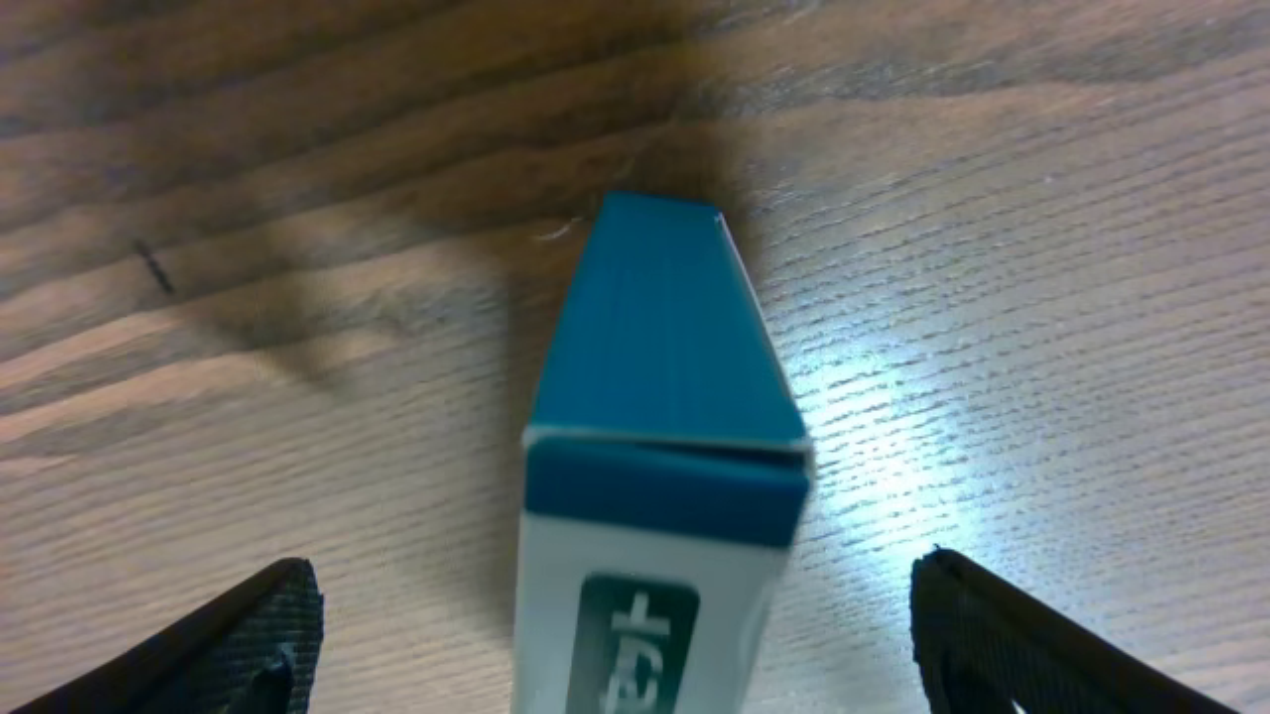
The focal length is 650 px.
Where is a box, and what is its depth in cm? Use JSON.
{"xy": [667, 449], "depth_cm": 4.4}
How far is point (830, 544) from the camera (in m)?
0.153
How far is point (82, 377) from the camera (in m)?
0.124
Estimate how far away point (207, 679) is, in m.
0.067
